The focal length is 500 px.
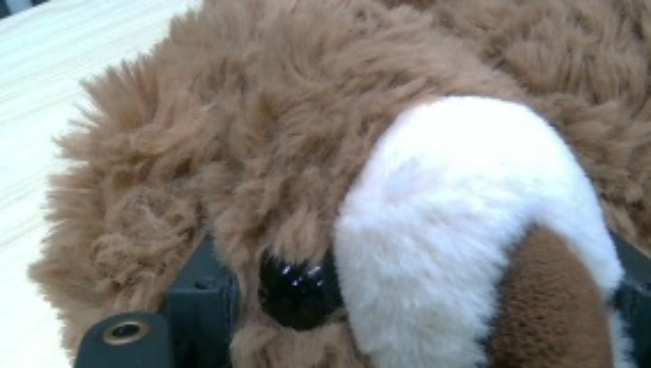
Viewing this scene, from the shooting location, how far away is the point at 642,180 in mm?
119

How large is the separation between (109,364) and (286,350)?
0.025 meters

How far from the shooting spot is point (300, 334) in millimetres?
78

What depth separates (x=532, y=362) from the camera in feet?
0.206

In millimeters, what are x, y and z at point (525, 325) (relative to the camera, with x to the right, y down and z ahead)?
(27, 19, 64)

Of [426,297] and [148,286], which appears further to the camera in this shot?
[148,286]

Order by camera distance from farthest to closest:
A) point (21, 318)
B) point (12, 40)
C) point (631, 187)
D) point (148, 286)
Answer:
1. point (12, 40)
2. point (21, 318)
3. point (631, 187)
4. point (148, 286)

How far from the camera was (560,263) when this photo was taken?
6.7cm

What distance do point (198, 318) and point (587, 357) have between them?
0.184 feet

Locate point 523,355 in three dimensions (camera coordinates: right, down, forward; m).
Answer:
(0.026, 0.023, 0.063)

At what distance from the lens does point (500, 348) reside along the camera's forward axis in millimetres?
65

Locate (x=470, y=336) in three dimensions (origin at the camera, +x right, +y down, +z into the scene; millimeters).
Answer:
(20, 21, 66)

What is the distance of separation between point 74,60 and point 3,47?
0.053 m

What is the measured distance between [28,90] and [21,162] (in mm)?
57

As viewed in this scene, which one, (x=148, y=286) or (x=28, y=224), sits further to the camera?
(x=28, y=224)

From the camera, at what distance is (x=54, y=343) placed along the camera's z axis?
0.568 ft

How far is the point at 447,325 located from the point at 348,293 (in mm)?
16

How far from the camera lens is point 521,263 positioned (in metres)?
0.067

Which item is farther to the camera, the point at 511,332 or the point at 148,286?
the point at 148,286

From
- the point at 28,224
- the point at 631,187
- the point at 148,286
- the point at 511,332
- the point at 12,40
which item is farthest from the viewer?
the point at 12,40

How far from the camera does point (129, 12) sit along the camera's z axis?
1.054ft

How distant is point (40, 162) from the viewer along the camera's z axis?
0.778ft

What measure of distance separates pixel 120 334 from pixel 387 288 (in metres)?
0.038
